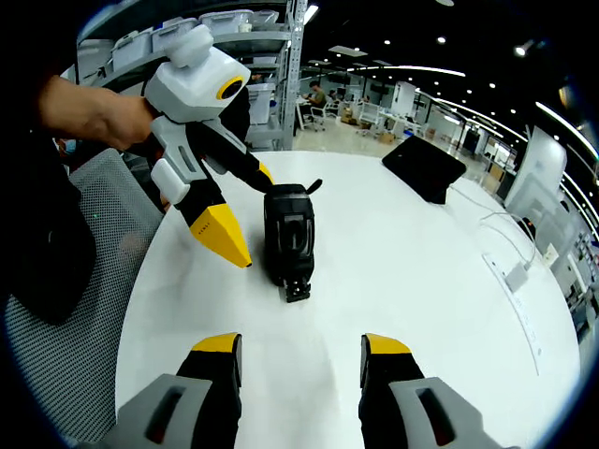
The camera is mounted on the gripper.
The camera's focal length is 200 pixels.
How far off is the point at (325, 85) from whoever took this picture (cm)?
419.9 centimetres

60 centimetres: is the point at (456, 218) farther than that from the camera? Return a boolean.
False

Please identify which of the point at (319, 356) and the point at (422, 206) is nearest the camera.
The point at (319, 356)

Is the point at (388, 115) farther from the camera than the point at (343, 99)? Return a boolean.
False

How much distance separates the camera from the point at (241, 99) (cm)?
73.4 centimetres

